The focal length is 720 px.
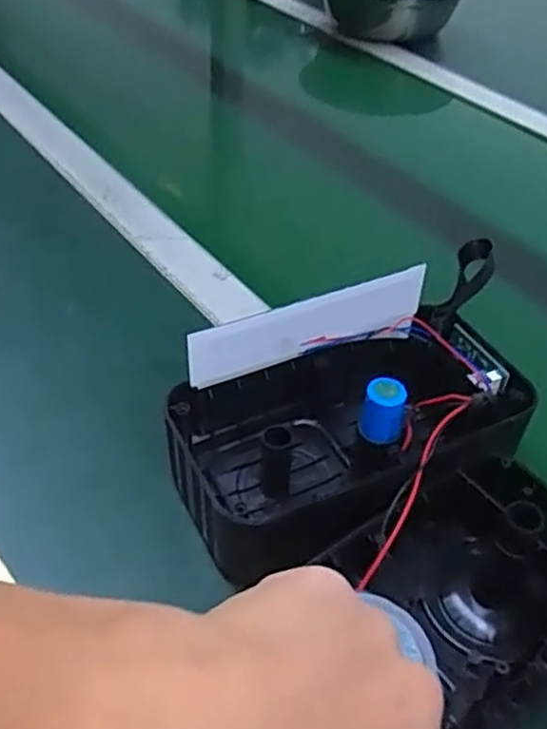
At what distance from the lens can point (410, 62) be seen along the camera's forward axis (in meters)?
0.853

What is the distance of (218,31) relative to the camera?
1.151 m

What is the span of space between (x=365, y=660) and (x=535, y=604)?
16.4cm

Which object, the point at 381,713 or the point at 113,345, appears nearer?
the point at 381,713

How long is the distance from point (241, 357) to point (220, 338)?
0.019m

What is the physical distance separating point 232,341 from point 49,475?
0.151 m

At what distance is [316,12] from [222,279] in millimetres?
647

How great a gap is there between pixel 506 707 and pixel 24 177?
1.698 feet

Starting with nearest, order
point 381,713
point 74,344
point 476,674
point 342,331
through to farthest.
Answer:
point 381,713 < point 476,674 < point 342,331 < point 74,344

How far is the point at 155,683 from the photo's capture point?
17.4 centimetres

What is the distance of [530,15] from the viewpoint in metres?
1.118

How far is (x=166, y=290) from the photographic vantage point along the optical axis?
1.642 feet

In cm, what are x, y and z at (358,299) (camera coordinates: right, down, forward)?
(4.5, -3.4, 38.1)

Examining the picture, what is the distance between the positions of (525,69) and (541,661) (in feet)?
3.718

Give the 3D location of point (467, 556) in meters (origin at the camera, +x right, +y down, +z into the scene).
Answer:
(0.095, 0.094, 0.356)

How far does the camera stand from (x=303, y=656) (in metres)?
0.193

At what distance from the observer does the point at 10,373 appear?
450 mm

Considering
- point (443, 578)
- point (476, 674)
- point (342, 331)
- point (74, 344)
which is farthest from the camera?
point (74, 344)

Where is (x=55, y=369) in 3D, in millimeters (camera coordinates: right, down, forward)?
(-139, 3, 460)

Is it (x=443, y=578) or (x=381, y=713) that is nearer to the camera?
(x=381, y=713)

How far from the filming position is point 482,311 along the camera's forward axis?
1.446ft

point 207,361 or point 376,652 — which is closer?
point 376,652

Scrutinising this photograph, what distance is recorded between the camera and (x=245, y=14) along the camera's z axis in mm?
1088
